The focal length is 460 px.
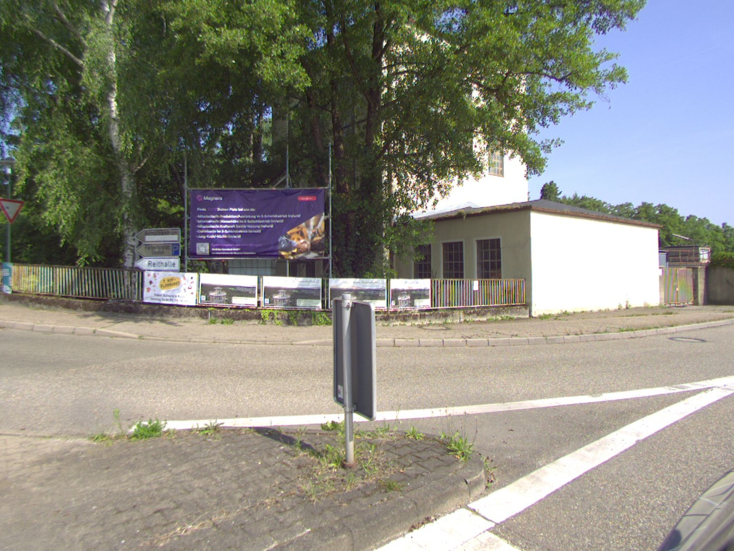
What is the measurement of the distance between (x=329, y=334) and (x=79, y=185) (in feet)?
28.0

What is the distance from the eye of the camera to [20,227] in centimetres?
2085

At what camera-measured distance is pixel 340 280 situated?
11.2 meters

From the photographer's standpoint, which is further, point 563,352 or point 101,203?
point 101,203

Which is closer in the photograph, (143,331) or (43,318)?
(143,331)

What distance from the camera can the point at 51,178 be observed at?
452 inches

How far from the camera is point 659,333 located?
1203cm

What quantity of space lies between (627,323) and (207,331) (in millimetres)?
10926

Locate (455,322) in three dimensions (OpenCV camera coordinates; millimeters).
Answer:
(2299, 1175, 12344)

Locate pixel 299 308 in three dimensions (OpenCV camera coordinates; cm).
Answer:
(-164, 77, 1109)

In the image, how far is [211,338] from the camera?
901cm

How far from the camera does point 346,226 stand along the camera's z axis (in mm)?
14314

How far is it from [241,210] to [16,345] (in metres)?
5.48

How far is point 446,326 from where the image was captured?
1123 centimetres

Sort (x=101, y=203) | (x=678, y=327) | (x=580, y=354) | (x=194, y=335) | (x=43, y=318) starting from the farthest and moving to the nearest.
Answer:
(x=678, y=327) > (x=101, y=203) > (x=43, y=318) > (x=194, y=335) > (x=580, y=354)

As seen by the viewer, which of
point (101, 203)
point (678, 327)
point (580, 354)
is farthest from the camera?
point (678, 327)

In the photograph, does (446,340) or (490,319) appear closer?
(446,340)

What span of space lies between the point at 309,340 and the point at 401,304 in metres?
3.35

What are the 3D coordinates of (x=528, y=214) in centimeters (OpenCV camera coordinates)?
(510, -185, 1495)

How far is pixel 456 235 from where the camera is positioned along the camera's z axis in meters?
17.2

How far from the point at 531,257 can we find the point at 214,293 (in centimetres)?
971

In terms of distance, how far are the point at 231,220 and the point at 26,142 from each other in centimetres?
564

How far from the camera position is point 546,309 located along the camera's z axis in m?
15.2
